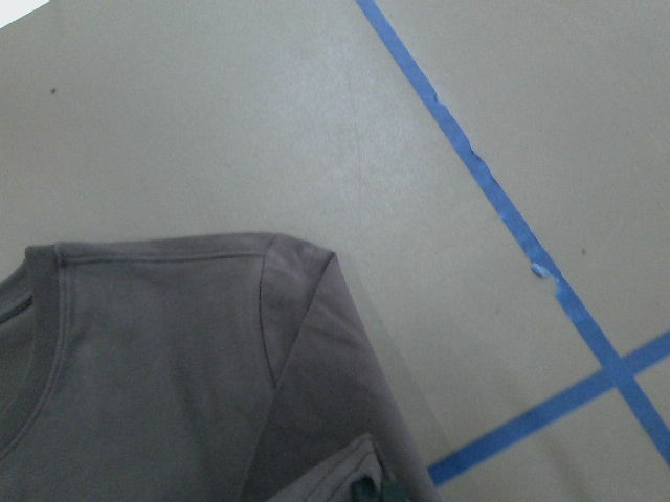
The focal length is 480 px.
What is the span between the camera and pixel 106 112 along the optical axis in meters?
0.326

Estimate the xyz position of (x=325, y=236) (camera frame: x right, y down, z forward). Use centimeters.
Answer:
(-0.7, -0.7, 27.9)

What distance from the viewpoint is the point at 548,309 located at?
25.0 centimetres

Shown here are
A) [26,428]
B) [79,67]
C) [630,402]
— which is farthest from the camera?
[79,67]

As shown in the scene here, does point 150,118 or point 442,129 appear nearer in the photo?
point 442,129

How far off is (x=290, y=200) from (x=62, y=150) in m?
0.163

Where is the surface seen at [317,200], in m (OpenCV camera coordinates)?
(-0.011, -0.029, 0.286)

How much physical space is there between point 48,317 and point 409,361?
0.696 feet

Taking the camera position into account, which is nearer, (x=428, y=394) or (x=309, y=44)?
(x=428, y=394)

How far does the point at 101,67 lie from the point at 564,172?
31.1cm

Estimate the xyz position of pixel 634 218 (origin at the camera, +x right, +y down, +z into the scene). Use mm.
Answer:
(159, -17, 257)

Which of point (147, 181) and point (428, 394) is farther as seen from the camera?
point (147, 181)

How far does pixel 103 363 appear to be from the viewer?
27.3 cm

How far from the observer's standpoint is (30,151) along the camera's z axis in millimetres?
325

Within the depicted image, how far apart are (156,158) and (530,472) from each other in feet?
0.906

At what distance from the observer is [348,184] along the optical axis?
0.939 ft

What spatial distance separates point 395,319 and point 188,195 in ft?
0.482

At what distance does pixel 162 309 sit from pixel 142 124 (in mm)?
126

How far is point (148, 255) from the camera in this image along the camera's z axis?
0.290m

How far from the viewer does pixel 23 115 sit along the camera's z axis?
33.4 centimetres

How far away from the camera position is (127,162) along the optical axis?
0.311 meters

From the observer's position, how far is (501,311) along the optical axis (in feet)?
0.830

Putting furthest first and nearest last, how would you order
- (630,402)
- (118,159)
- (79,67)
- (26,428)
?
(79,67) → (118,159) → (26,428) → (630,402)
